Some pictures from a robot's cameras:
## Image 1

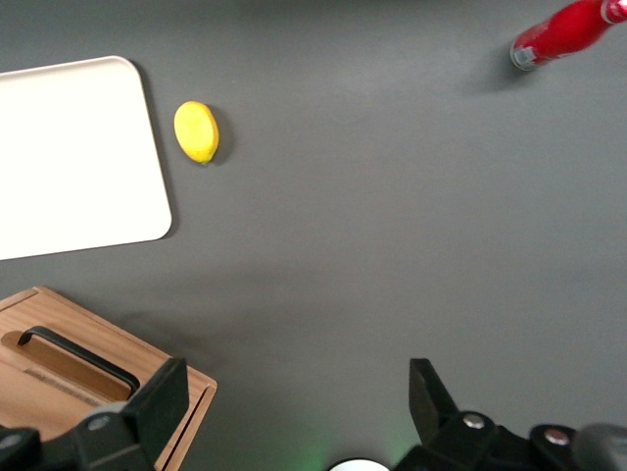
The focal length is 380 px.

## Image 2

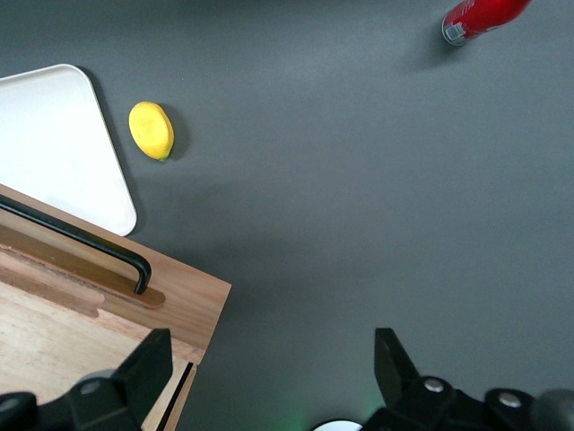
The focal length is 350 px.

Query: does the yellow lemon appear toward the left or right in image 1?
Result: left
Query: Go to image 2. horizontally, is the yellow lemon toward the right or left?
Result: left
